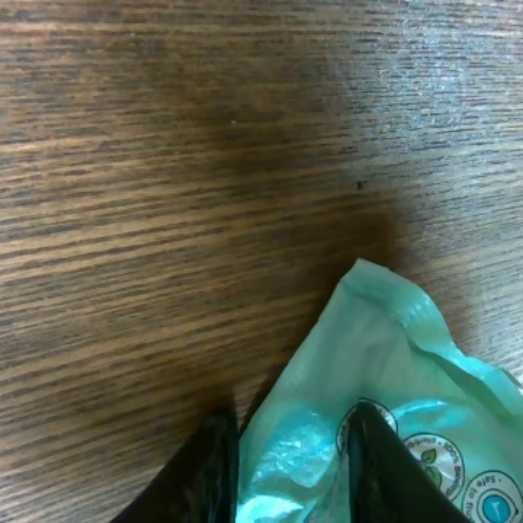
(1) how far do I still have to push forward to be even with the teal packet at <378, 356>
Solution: Roughly 1.0 centimeters.
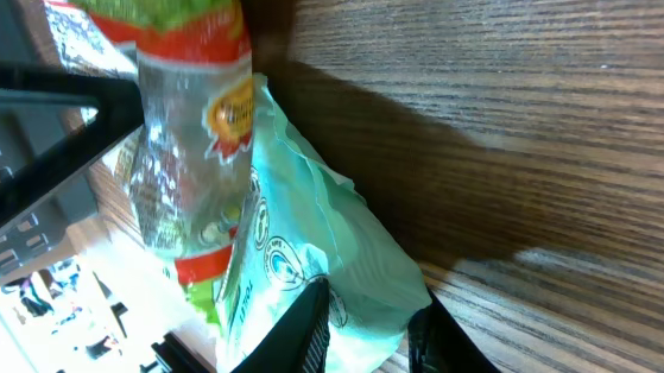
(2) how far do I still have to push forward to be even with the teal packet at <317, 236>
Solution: Roughly 0.6 centimeters.
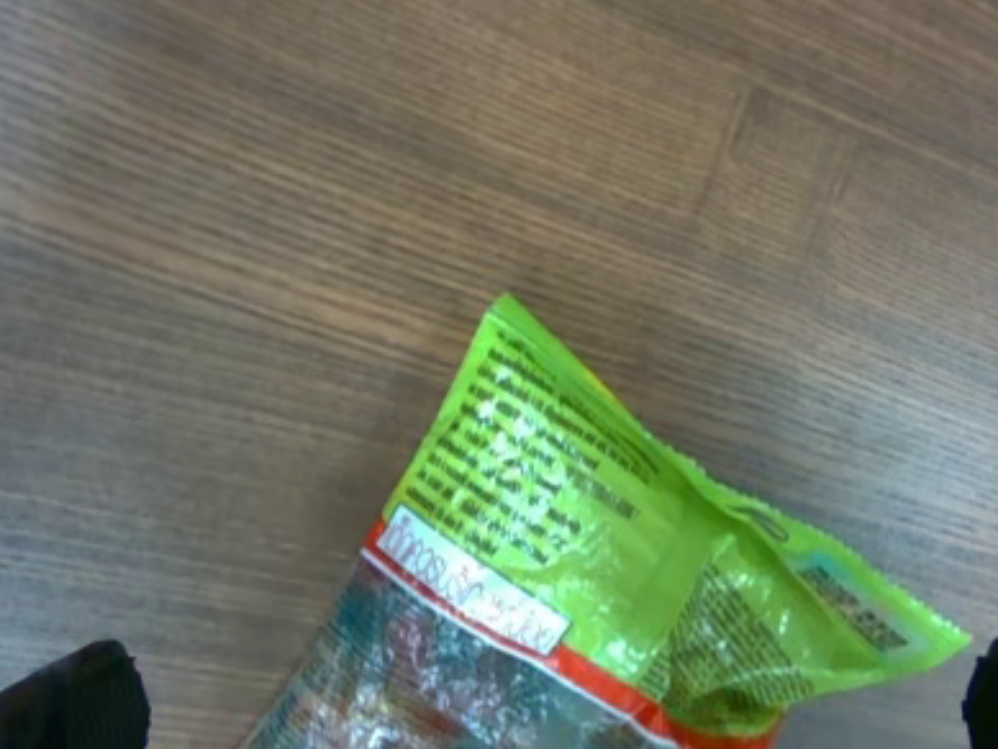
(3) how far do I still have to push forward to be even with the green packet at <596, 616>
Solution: Roughly 7.8 centimeters.
